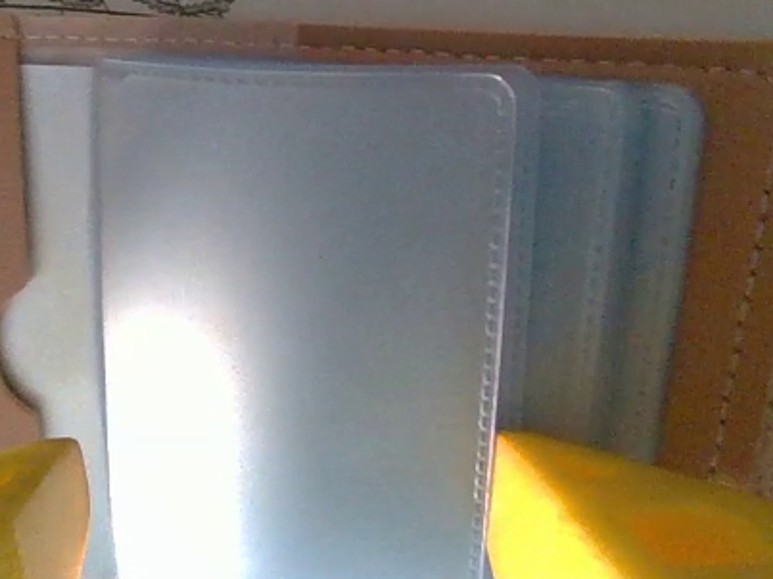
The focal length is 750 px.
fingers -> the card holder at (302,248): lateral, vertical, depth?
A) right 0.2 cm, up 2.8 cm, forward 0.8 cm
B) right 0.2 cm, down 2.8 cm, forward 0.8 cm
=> A
